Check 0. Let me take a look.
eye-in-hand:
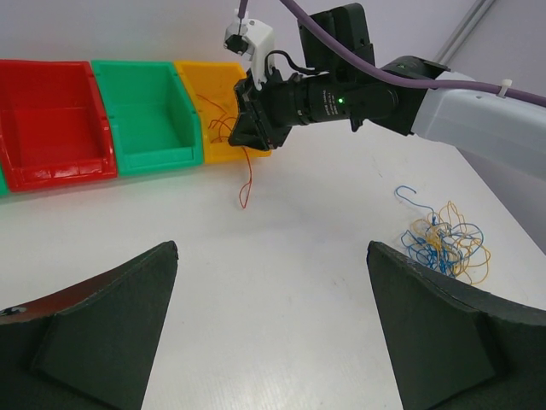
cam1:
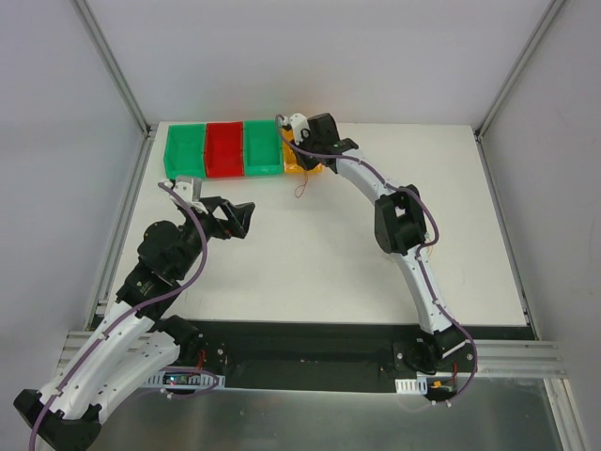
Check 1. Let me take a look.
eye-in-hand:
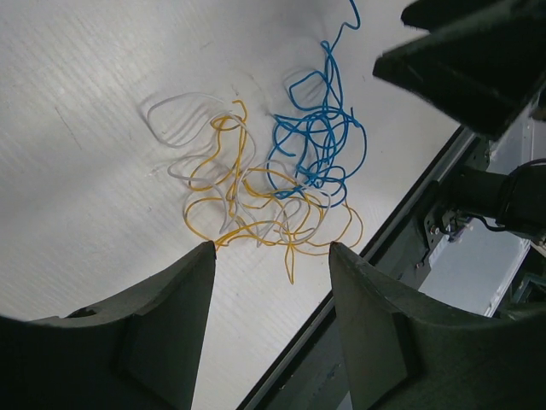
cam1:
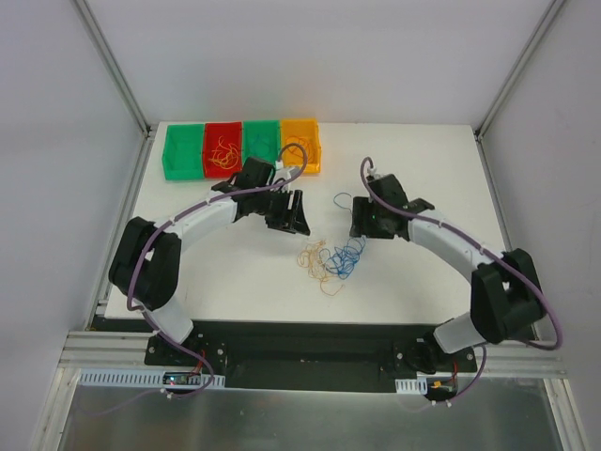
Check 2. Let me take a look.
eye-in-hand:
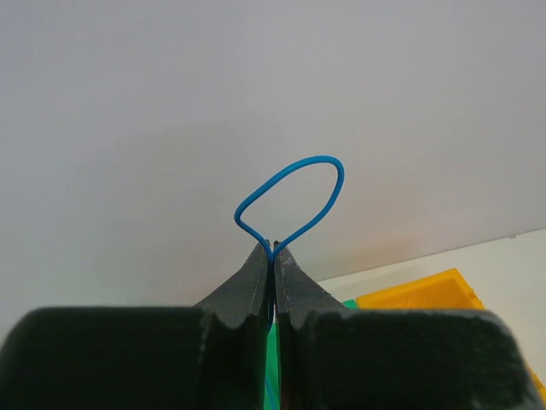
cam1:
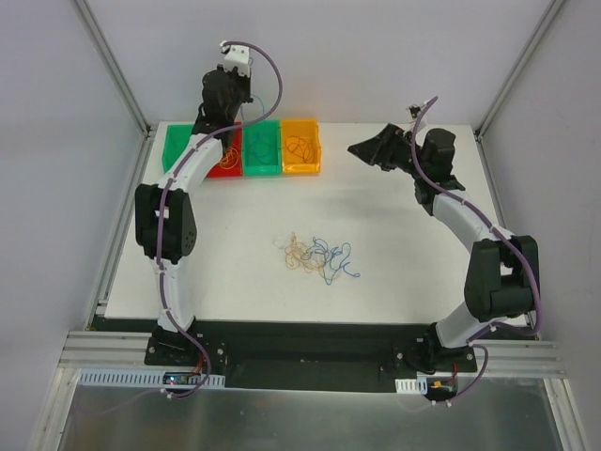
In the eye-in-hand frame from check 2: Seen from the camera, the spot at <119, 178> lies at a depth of 28.3 centimetres.
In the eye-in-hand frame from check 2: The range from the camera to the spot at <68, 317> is 3.3 centimetres.
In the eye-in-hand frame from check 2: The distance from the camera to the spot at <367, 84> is 26.0 centimetres.
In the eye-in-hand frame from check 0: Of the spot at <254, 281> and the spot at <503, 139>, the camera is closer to the spot at <503, 139>.
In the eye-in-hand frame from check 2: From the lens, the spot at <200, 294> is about 43.9 centimetres away.
